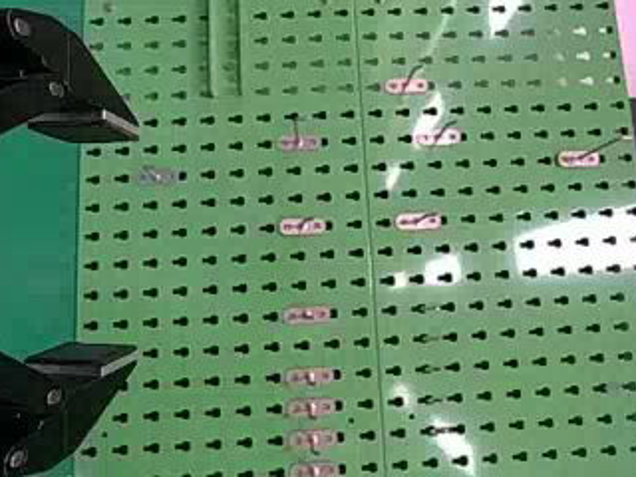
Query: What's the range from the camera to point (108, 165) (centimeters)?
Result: approx. 76 cm
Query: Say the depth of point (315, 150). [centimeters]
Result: approx. 77 cm
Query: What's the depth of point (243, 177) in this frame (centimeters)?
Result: approx. 76 cm
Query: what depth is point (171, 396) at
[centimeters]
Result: approx. 70 cm
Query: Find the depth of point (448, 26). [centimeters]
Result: approx. 81 cm
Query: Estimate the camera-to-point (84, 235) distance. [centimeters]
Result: approx. 74 cm
